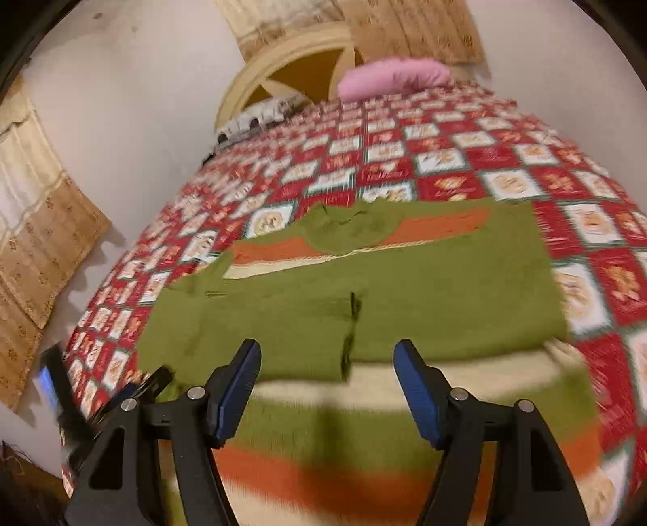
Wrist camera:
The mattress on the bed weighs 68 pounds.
Looking at this photo, what's the depth of the pink pillow seen at (392, 77), in millimeters?
780 mm
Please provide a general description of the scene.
A bed in a light-walled room is covered with a patterned bedspread, and a green long-sleeved top with orange and cream stripes is laid out on it. Pillows rest near the headboard, and patterned beige curtains hang at the left and the top of the view. Two black gripper jaws with blue pads extend into the foreground.
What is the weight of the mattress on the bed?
The mattress weighs 68 pounds.
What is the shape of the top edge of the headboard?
A curved arch
